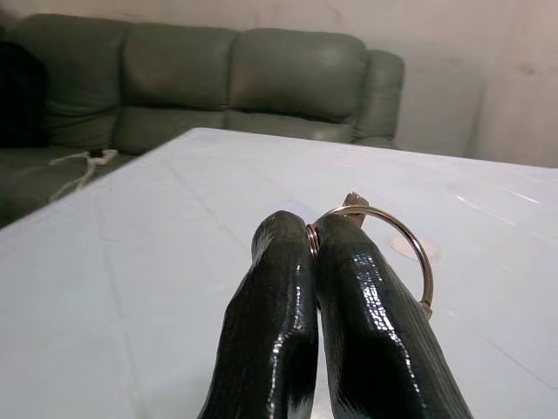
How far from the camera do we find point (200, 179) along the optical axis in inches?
18.89

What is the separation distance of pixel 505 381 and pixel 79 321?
10.53 inches

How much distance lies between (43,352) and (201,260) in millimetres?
127

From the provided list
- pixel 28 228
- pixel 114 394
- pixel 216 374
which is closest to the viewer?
pixel 216 374

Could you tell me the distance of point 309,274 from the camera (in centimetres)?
6.9

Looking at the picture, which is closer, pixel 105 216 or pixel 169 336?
pixel 169 336

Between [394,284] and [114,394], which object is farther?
[114,394]

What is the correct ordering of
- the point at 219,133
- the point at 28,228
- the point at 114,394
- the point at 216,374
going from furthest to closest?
the point at 219,133 → the point at 28,228 → the point at 114,394 → the point at 216,374

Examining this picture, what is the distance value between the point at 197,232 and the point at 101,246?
0.085m

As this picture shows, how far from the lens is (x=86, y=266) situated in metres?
0.283

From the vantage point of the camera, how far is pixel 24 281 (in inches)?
10.29

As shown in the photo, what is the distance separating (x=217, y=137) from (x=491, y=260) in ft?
2.056

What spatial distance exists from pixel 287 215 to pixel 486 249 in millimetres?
344

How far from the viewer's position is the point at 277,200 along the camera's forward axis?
1.426 ft

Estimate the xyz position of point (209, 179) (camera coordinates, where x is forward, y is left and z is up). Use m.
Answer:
(0.483, 0.096, 0.036)

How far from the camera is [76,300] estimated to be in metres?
0.247

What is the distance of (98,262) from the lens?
290 millimetres

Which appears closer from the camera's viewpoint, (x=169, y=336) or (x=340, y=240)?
(x=340, y=240)

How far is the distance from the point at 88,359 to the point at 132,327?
1.19 inches

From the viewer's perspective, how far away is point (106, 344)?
0.215 m

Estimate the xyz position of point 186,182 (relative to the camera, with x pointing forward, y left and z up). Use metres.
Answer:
(0.465, 0.123, 0.031)

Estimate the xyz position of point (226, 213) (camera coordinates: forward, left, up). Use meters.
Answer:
(0.391, 0.059, -0.009)

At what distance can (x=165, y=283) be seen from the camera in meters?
0.273
